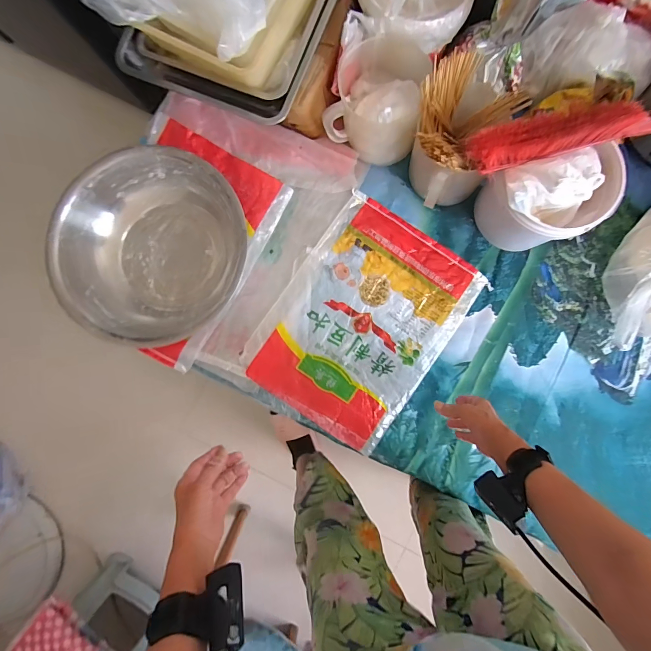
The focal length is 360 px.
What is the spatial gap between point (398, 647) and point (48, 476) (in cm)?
124.7

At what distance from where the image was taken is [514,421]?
74.2cm

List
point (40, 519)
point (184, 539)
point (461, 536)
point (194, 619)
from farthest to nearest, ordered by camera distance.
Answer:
point (40, 519) > point (461, 536) > point (184, 539) > point (194, 619)

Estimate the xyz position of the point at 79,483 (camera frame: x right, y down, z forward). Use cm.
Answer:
(-79.9, 51.2, 127.0)

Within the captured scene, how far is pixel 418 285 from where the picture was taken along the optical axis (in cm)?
74.7

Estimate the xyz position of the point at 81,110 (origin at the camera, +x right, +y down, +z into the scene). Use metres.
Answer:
(-0.973, -0.872, 1.462)

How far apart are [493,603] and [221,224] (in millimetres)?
796

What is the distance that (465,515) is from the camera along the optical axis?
2.195 feet

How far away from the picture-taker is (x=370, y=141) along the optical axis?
0.684 m

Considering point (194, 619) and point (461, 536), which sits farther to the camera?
point (461, 536)

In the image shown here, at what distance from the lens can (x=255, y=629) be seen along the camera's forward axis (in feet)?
2.490

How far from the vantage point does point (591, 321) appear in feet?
2.392

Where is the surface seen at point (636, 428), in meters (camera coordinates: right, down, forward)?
(0.671, 0.218, 0.726)

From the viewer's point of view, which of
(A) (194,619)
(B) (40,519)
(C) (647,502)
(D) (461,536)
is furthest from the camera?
(B) (40,519)

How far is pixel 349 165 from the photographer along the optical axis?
2.304 feet

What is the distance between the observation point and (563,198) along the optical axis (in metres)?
0.555

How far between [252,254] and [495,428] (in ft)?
1.864

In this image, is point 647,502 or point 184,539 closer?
point 184,539

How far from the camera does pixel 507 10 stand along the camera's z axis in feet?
1.709

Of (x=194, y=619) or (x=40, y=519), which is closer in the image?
(x=194, y=619)

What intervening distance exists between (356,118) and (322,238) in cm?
24.0

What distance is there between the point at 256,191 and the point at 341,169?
0.187 m

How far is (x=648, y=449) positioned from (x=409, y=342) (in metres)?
0.563
